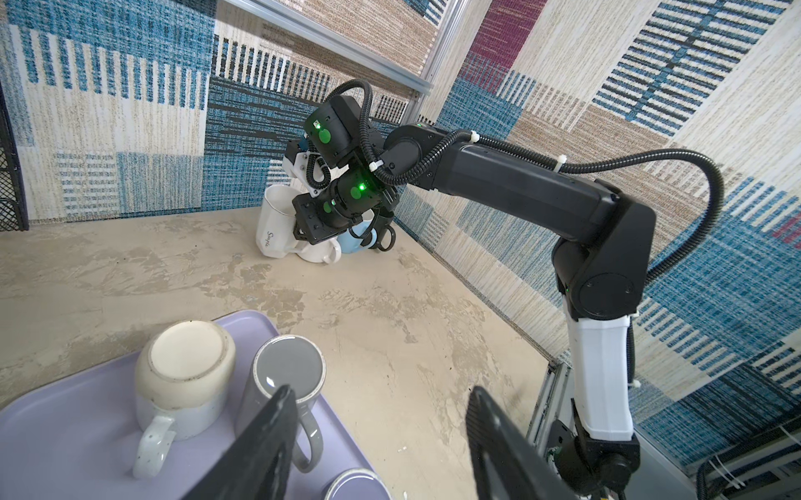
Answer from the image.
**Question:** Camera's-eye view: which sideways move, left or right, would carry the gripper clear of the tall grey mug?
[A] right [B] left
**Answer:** [A] right

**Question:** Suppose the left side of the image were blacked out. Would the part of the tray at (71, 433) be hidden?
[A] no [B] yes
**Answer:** [B] yes

